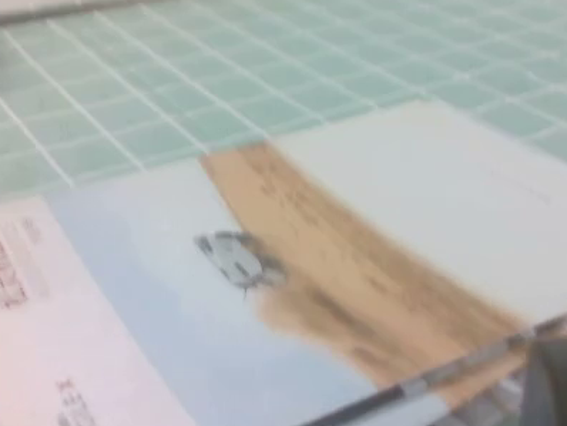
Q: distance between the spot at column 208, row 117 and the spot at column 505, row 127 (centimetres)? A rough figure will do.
18

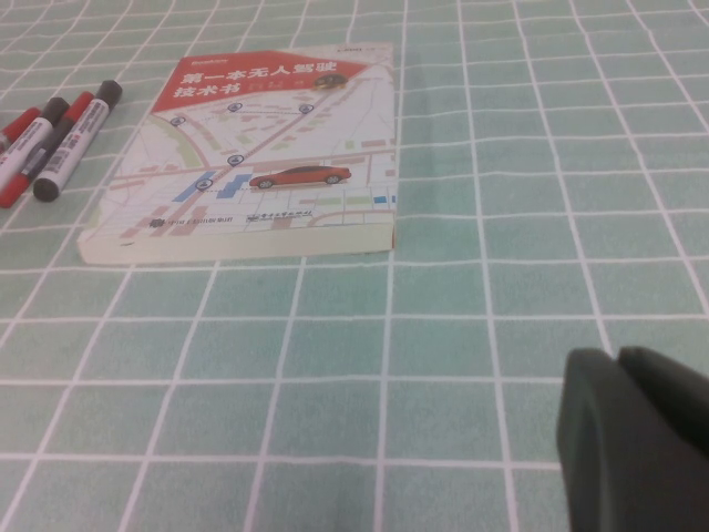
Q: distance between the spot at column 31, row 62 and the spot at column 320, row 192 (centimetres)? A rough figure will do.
40

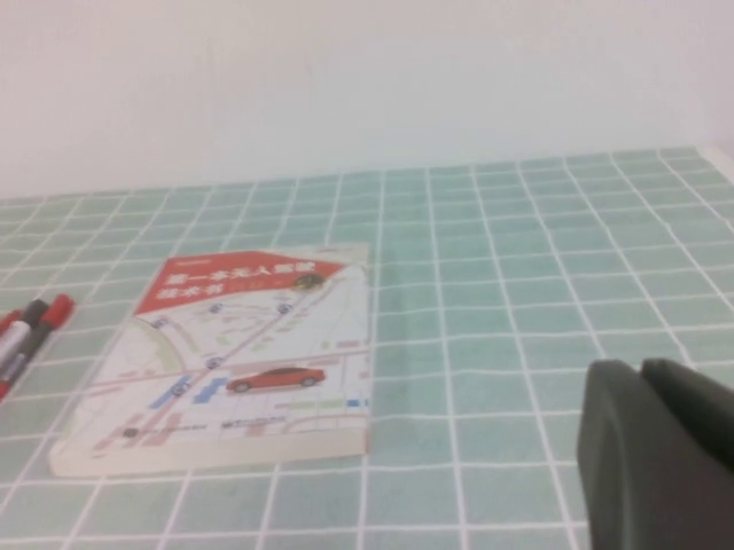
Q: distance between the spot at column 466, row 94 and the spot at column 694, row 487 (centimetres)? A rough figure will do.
70

